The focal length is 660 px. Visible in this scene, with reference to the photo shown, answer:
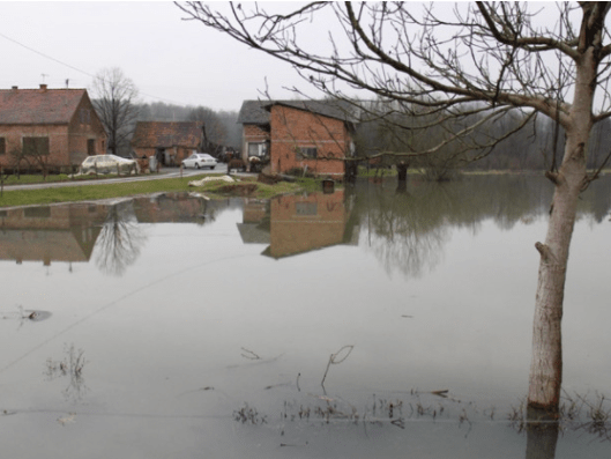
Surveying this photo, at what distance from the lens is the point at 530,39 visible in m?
4.80

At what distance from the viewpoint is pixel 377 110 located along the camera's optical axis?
6014 millimetres

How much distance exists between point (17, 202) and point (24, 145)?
23652 mm

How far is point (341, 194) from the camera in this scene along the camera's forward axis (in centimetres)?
3152

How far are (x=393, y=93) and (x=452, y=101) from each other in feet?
1.48

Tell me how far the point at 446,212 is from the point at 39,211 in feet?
43.6

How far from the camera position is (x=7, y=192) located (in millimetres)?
24341

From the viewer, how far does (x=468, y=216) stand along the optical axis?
69.6ft

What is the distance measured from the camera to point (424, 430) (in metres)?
5.18

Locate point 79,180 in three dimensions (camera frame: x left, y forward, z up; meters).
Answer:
(11.71, 33.93, 2.51)

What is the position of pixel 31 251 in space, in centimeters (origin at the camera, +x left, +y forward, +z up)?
(541, 1295, -43)

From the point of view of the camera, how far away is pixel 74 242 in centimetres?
1421

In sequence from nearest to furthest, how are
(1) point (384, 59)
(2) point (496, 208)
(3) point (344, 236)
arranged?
1. (1) point (384, 59)
2. (3) point (344, 236)
3. (2) point (496, 208)

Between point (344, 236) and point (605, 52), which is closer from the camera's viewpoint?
point (605, 52)

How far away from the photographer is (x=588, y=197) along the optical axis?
32.2m

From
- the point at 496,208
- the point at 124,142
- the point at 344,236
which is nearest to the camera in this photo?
the point at 344,236

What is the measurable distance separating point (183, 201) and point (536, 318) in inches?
875

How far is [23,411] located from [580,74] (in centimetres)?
501

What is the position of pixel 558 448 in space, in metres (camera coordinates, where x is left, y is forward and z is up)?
(-1.89, 4.94, -1.63)

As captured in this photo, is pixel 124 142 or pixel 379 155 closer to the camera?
pixel 379 155

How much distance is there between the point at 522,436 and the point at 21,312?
20.2 feet

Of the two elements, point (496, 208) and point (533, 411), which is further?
point (496, 208)

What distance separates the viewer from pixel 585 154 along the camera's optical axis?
4827 mm
